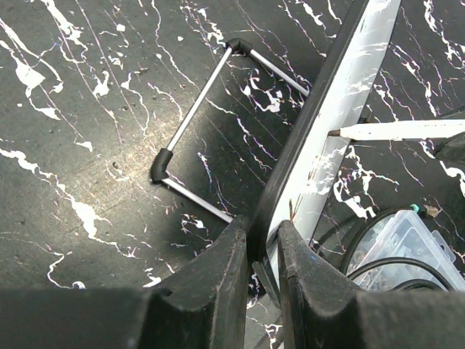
Query: Tell me how far the end effector's fingertips are from the white marker at (409, 129). (in cm) No need to be exact.
Result: 9
